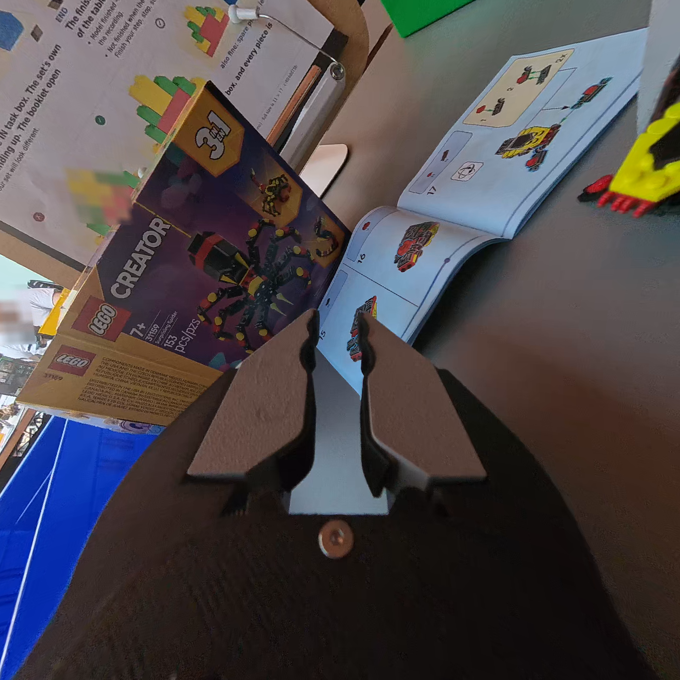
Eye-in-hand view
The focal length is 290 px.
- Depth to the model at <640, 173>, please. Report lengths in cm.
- 10.8 cm
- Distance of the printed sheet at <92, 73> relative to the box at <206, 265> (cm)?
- 18.4 cm
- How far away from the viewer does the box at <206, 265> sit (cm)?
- 18.0 cm
